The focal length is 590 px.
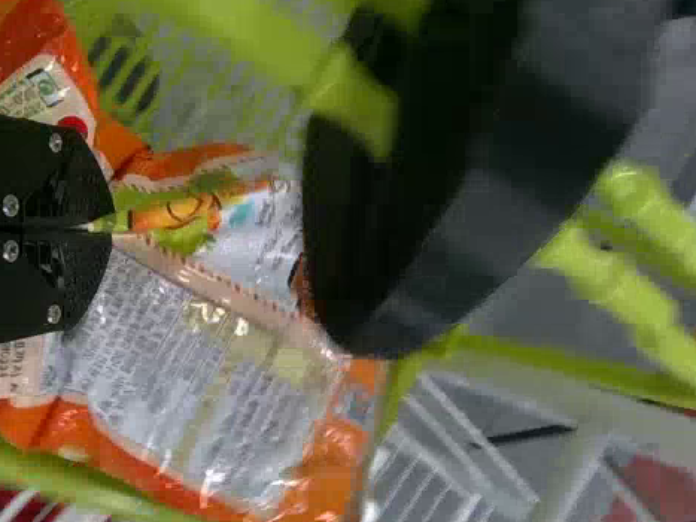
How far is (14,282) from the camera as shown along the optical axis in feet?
0.398

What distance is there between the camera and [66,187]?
136 mm

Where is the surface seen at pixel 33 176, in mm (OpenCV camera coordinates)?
(-70, -19, 125)

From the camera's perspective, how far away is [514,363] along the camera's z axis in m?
0.308

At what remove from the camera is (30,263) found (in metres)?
0.126

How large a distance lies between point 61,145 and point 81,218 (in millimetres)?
19

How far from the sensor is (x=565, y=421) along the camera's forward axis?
0.880 ft

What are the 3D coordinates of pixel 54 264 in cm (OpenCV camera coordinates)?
(-6.9, 0.1, 13.3)

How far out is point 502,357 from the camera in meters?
0.318

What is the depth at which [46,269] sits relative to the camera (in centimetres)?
13.1

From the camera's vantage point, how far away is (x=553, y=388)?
0.283 metres

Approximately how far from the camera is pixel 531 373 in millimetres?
298

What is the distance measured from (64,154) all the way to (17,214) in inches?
0.78

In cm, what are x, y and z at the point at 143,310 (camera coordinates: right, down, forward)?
(-6.0, 1.5, 16.9)
